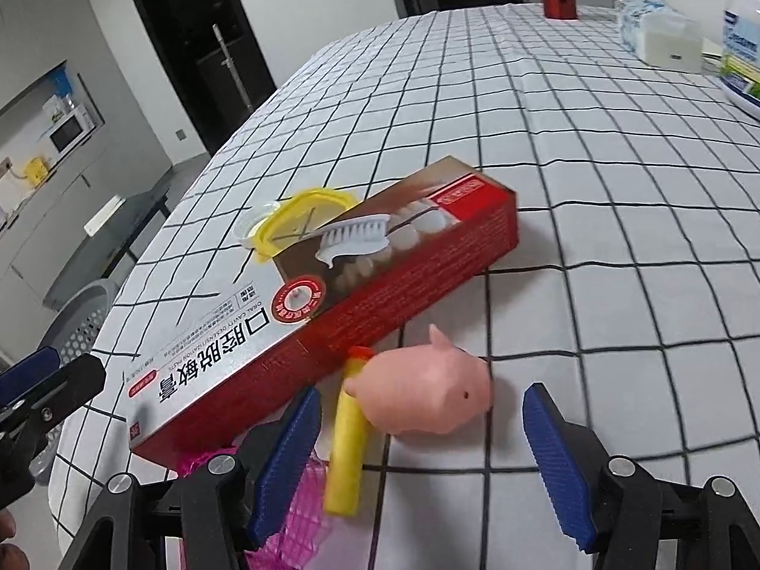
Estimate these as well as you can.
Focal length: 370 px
### Looking at the picture, what's the actual width of the pink pig toy near <431, 388>? Tell me briefly.
Looks like 0.043 meters.

### Quick check: how far is the red bottle near <556, 5> from the pink pig toy near <431, 388>? Tell me briefly.
0.782 meters

### Need the closer of the red bottle near <556, 5> and the red toothpaste box near <360, 276> to the camera. Tell me briefly.
The nearer one is the red toothpaste box.

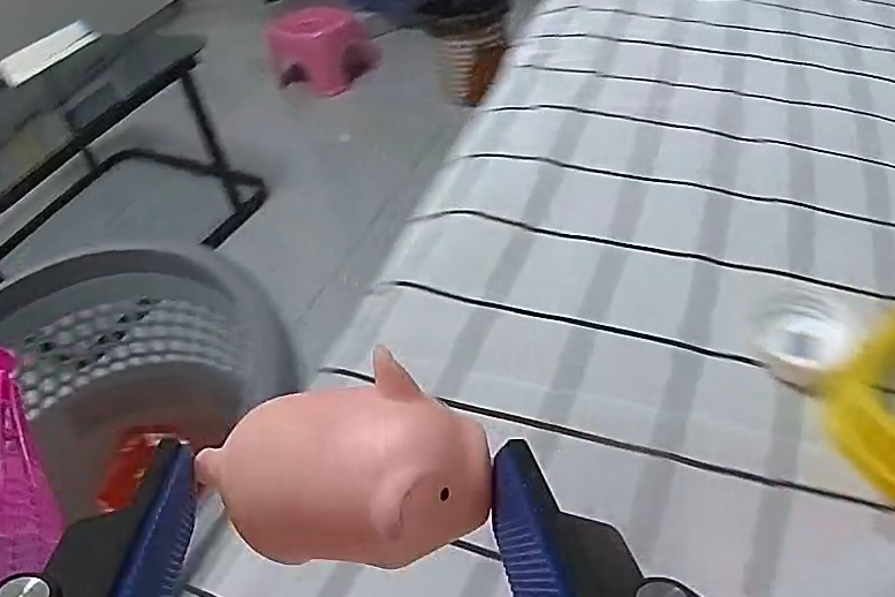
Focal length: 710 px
### Looking at the picture, what's the actual width of the pink toy pig near <372, 476>? Tell me briefly.
Looks like 0.041 meters.

